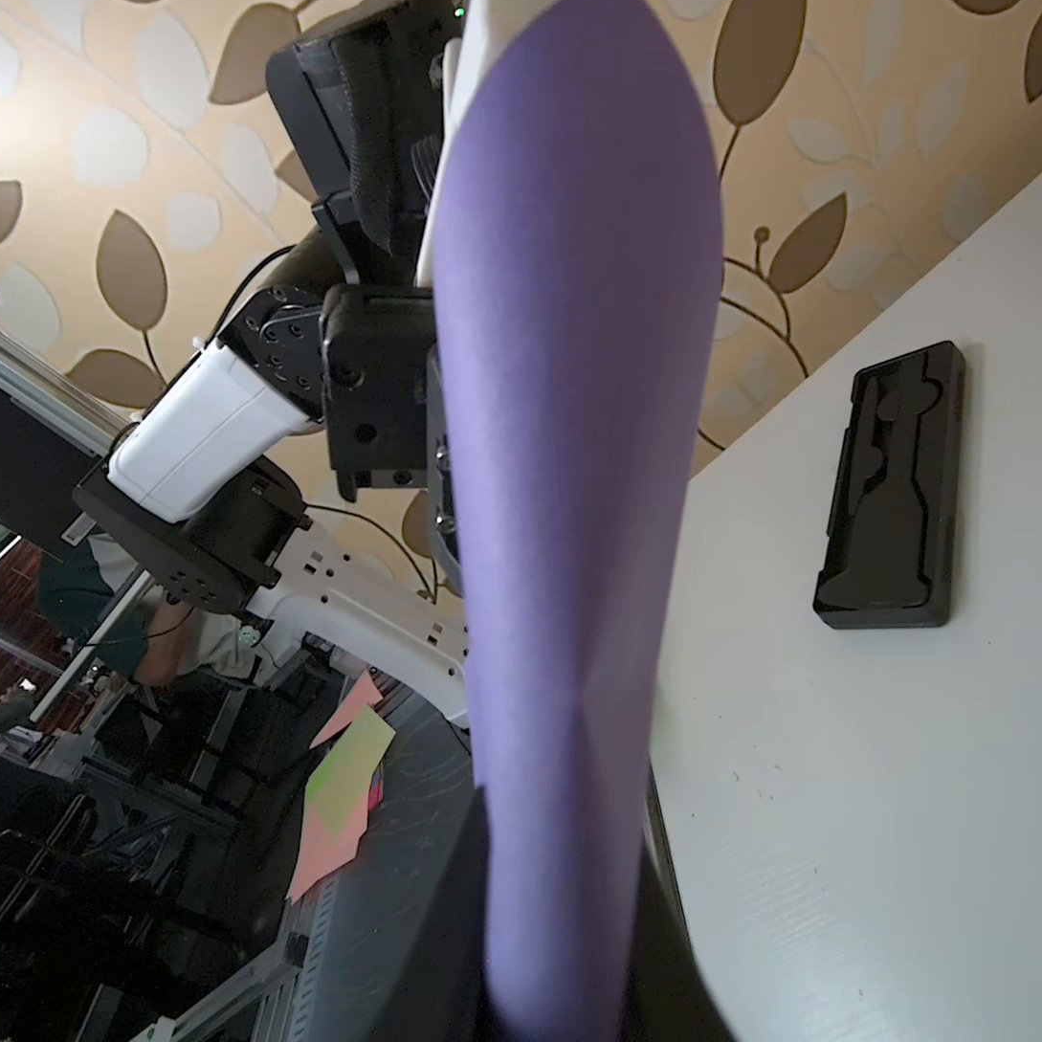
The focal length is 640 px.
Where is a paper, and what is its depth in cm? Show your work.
Location: (341, 781)
Edges: (318, 818), (387, 724)
Apparent span = √((387 − 318)² + (818 − 724)²) = 117 px
Physical span ≈ 17.1 cm
Distance from the camera = focal length × physical span / apparent span = 640 × 17.1 / 117 = 93.5 cm
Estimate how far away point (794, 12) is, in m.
0.619
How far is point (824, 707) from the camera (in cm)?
47.7
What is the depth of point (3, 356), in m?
0.719
